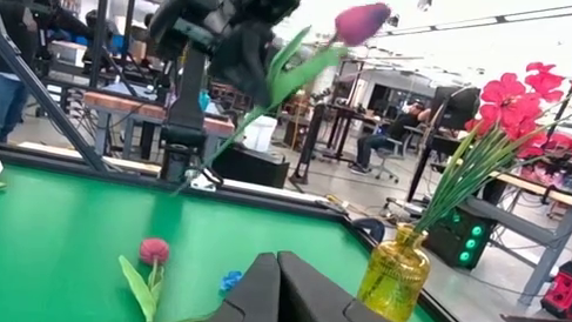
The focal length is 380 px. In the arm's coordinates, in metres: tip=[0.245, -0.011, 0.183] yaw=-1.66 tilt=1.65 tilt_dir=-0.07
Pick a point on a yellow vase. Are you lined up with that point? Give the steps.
Yellow vase: at (397, 270)
Going straight down, the gripper lands: below the picture
Gap right in the picture ~ 0.202 m
Gap up in the picture ~ 0.292 m
Picture right, in the arm's axes = (cos(yaw), sin(yaw)) = (cos(-1.66), sin(-1.66)) = (-0.089, -0.996)
Picture up, in the arm's axes = (-sin(yaw), cos(yaw)) = (0.996, -0.089)
Move = gap right * picture right + gap up * picture up = 0.202 * (-0.089, -0.996) + 0.292 * (0.996, -0.089) = (0.273, -0.227) m
Goal = tip + move = (0.245, -0.011) + (0.273, -0.227) = (0.518, -0.238) m
Distance to move = sqrt(0.273**2 + (-0.227)**2) = 0.355 m
Lined up (within 0.02 m)? 0.355 >= 0.02, so no
